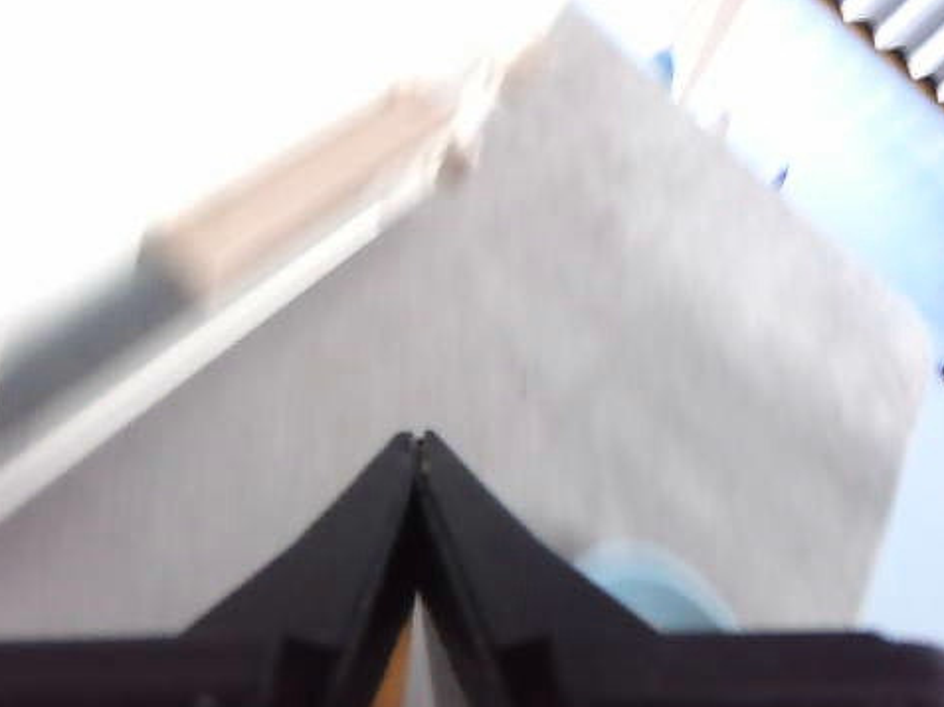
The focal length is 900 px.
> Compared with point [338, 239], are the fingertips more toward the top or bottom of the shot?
bottom
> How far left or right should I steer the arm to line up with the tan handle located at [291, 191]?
42 mm left
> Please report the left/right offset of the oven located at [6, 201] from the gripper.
108 mm left
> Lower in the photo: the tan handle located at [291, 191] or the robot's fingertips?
the robot's fingertips
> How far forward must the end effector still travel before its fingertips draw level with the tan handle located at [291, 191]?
about 186 mm
